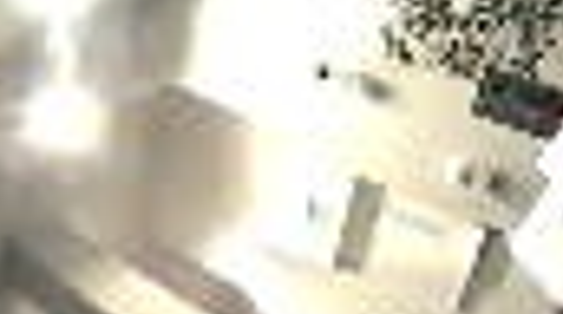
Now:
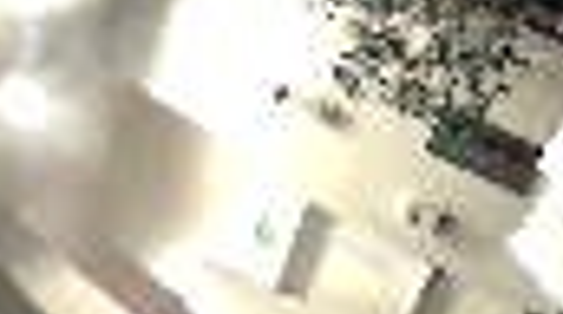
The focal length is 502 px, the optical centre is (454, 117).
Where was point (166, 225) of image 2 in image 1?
[216, 216]
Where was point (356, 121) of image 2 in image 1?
[399, 91]
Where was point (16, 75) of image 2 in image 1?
[49, 86]
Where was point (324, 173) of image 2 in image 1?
[370, 146]
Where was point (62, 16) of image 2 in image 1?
[88, 22]
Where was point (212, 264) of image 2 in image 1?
[266, 249]
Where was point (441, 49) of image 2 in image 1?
[491, 7]
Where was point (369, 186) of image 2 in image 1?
[418, 154]
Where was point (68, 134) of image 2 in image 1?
[108, 137]
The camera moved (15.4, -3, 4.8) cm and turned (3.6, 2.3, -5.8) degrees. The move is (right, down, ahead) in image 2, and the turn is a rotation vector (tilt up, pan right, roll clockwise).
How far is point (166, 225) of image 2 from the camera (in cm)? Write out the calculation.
Same point in image 1: (216, 216)
Lens distortion: too large to triangulate
Depth by eye ≈ 396.9 cm
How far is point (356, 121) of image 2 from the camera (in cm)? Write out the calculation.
Same point in image 1: (399, 91)
Lens distortion: small
Without the rotation = (399, 91) rotated by (-3.6, -2.3, 5.8) degrees = (380, 116)
Shift in x = 380 − 356 = 24 px
Pixels from centre = 380 − 454 = -74 px
Depth = (focal length × move right − pixels from centre × move ahead) ÷ shift = (502 × 15.4 − (-74) × 4.8) ÷ 24 = (7730.8 − (-355.2)) ÷ 24 = 8086 ÷ 24 = 336.9 cm
